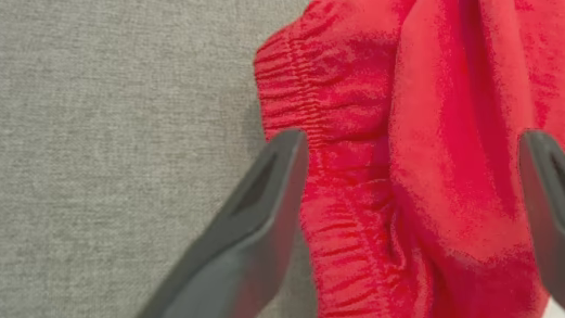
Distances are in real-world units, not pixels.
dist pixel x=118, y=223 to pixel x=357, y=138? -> ~72 millimeters.
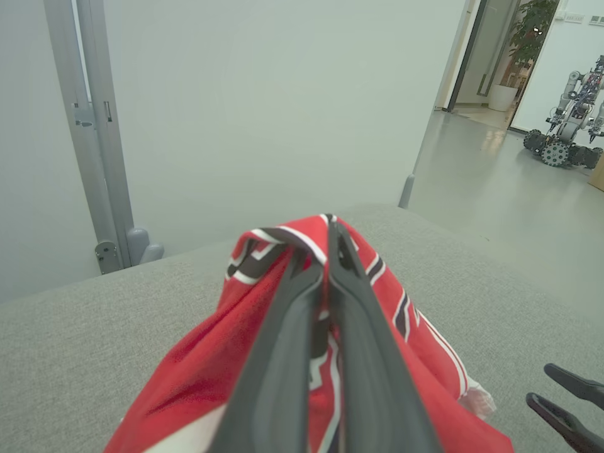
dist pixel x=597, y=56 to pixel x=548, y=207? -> ~1714 millimeters.
